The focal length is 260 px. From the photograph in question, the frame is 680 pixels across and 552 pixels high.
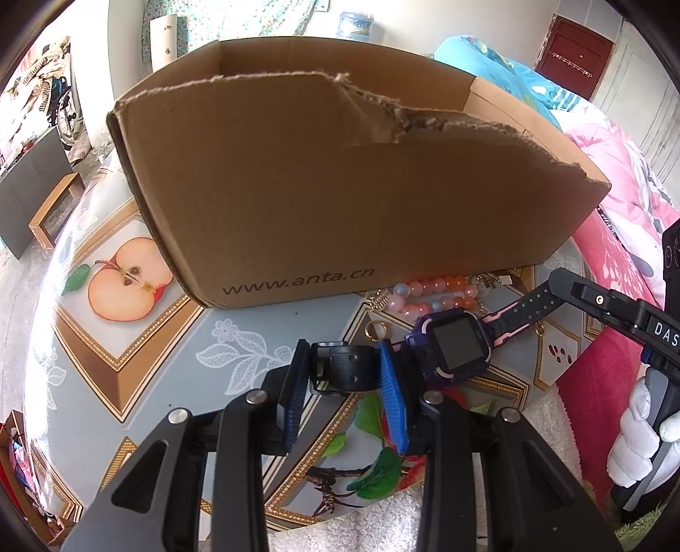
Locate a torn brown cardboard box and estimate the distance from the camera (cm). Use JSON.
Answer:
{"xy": [340, 186], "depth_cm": 8.2}

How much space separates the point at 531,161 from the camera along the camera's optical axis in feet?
0.269

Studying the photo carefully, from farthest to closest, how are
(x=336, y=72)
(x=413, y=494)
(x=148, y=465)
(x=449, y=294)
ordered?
(x=336, y=72) → (x=449, y=294) → (x=413, y=494) → (x=148, y=465)

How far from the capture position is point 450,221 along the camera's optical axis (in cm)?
11.3

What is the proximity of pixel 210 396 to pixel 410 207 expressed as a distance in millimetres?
128

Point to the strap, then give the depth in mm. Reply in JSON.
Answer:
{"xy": [344, 370], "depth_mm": 107}

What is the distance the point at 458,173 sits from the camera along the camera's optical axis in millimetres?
85

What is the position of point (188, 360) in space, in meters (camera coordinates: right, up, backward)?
(-0.080, -0.039, -0.118)

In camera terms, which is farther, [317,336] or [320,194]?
[317,336]

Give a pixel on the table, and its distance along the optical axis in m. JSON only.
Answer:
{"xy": [239, 322], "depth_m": 0.135}

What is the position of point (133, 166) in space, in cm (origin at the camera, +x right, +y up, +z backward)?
(-6.0, 3.5, -5.2)

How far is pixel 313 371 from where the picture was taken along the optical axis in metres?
0.109

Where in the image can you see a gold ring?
(375, 330)

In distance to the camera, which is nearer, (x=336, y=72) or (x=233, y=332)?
(x=233, y=332)

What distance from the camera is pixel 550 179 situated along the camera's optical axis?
9.4 cm

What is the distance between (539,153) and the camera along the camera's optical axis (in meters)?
0.078

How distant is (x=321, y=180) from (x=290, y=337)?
0.285 ft

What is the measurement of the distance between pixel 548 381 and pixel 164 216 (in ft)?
0.833

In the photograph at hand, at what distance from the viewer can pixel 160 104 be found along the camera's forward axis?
40mm

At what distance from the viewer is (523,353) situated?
155mm

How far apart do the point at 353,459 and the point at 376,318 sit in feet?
0.263
